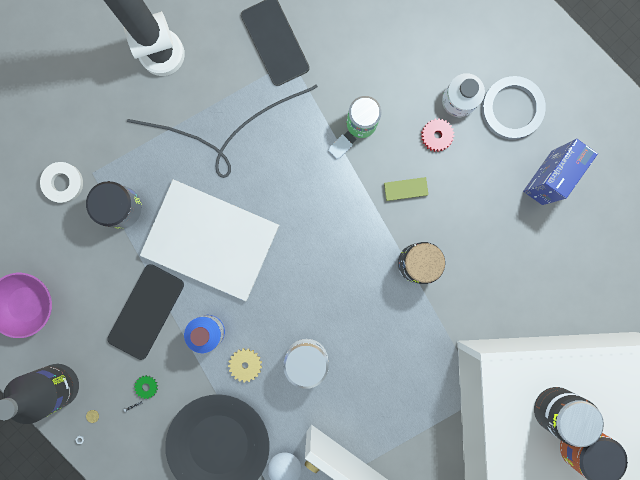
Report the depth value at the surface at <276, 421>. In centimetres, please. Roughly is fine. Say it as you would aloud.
one hundred seventy-eight centimetres
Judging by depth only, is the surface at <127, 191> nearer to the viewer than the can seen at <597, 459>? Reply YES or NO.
NO
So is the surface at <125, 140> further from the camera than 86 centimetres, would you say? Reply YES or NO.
YES
